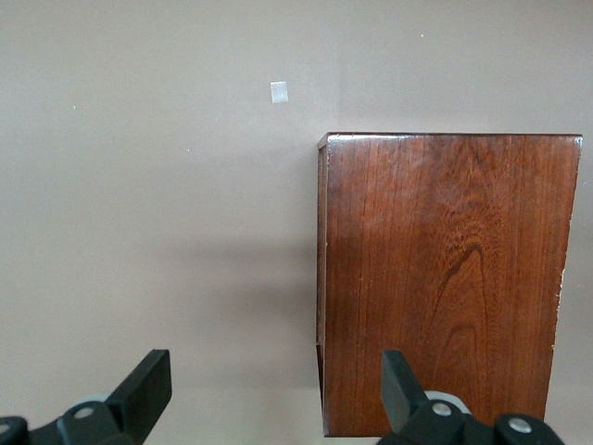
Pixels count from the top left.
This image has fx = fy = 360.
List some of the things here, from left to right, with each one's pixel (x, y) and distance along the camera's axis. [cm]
- white tape piece: [278, 90], 54.6 cm
- brown wooden box: [446, 251], 37.6 cm

